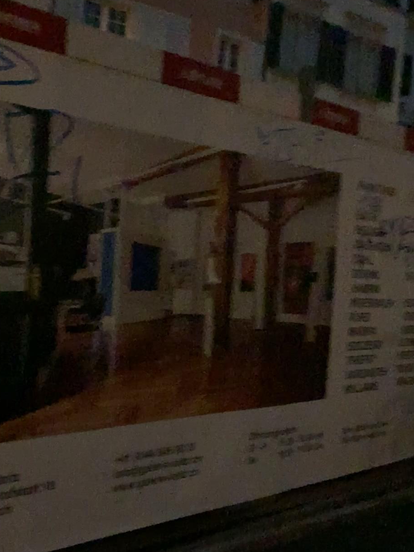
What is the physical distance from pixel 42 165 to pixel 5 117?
232 mm

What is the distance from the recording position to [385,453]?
4.74 m

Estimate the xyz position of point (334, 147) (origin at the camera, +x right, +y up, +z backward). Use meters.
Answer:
(0.70, 0.70, -4.00)

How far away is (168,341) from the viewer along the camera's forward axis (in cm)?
328

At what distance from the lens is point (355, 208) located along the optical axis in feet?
13.9

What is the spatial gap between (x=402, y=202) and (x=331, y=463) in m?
1.66

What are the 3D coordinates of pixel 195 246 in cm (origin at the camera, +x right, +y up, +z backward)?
(-5, 14, -339)

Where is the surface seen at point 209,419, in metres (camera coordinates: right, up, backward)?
(0.01, -0.70, -3.50)

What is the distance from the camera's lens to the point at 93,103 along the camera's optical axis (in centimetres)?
293

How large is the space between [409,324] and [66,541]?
2.72m

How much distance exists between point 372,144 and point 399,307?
110cm

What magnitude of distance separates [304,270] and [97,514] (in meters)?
1.72

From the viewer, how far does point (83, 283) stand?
297 cm

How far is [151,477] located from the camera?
10.8 feet

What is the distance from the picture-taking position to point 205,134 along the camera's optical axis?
132 inches

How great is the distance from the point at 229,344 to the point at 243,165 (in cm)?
90

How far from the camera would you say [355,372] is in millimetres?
4387

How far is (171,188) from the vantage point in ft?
10.9
